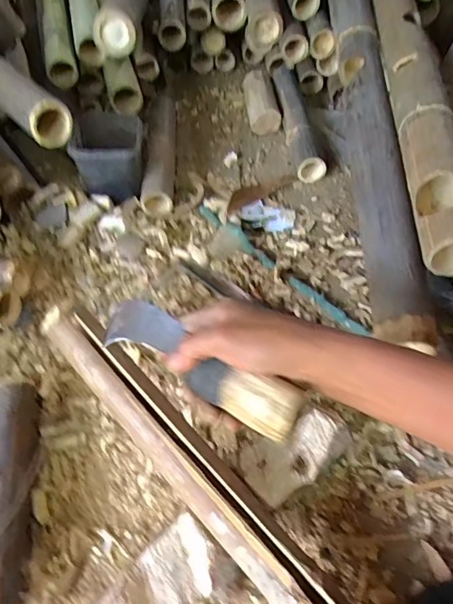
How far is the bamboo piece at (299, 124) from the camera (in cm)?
92.2
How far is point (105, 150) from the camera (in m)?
0.77
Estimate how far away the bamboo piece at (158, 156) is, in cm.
88.6
